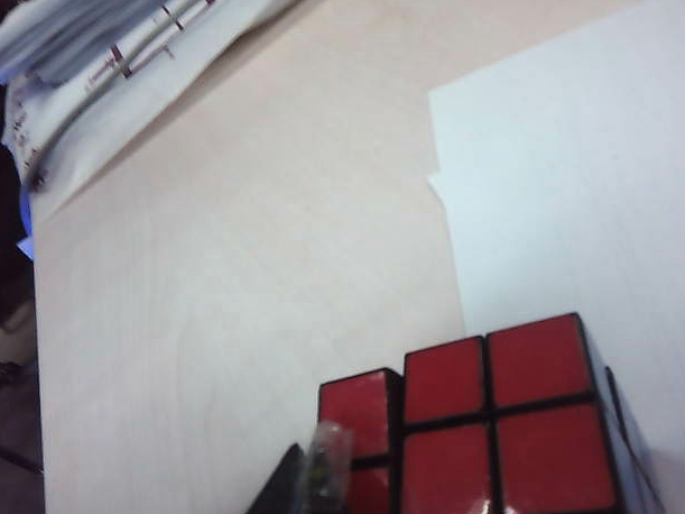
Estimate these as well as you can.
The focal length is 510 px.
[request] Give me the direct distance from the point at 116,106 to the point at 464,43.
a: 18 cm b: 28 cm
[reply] b
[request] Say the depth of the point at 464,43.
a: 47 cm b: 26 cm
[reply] b
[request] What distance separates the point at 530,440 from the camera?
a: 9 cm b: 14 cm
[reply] a
